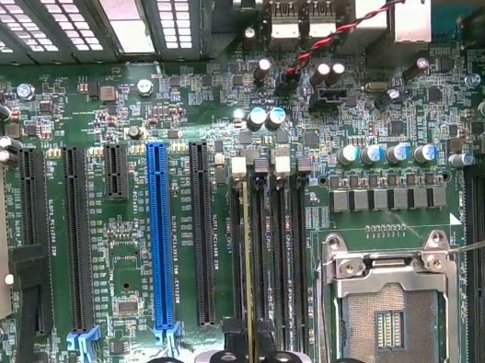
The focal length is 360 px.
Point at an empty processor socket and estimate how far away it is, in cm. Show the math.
Location: (387, 318)
Edges: (335, 314), (456, 311)
Size in pixels = sqrt((456 - 335)^2 + (314 - 311)^2) = 121 px
True size ≈ 6.7 cm
Distance = focal length * true size / size in pixels = 360 * 6.7 / 121 = 19.9 cm
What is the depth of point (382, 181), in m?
0.19
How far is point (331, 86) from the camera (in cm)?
18.6
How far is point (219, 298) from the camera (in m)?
0.19
